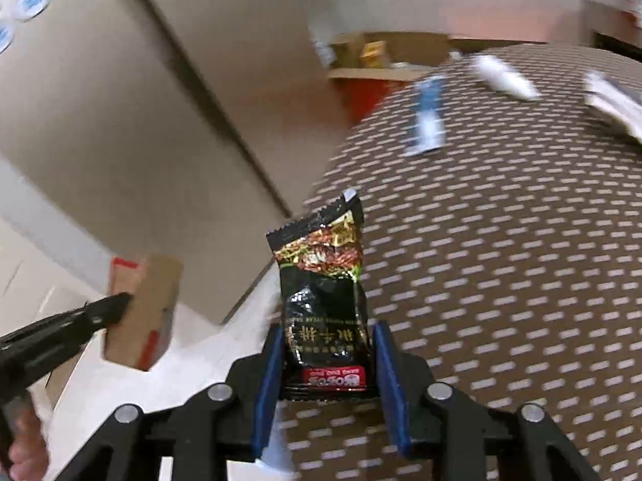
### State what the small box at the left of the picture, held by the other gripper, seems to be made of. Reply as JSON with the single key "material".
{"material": "cardboard"}

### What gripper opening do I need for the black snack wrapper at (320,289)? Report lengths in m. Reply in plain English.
Something like 0.032 m.

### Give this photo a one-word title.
Gripping

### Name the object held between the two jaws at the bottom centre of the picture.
A black snack packet

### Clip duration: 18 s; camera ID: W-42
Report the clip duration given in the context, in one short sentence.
The clip duration is 18 s.

